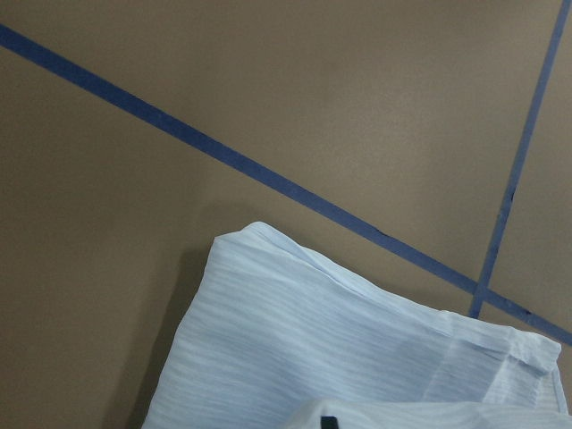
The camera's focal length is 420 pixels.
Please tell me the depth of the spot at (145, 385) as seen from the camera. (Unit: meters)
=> around 0.220 meters
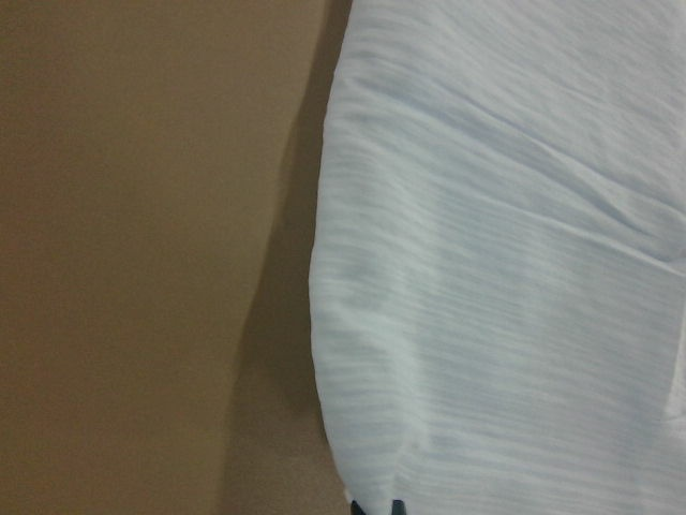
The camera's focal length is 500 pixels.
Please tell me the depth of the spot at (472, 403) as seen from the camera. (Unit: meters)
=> around 0.191 meters
